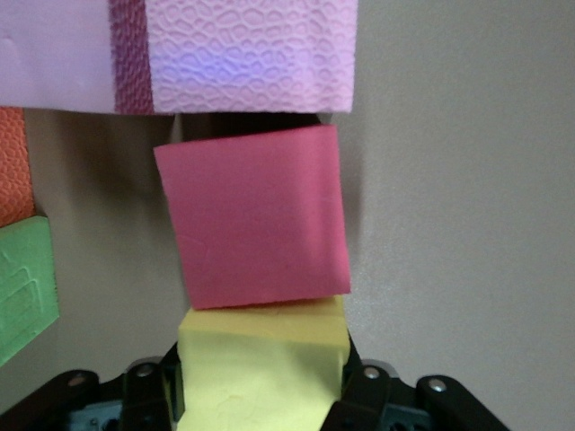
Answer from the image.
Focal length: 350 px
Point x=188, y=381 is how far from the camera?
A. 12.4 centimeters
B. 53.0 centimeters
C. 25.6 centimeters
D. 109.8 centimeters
A
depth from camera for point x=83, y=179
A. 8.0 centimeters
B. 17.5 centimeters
B
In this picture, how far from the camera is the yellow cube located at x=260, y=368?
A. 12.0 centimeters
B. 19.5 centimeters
A
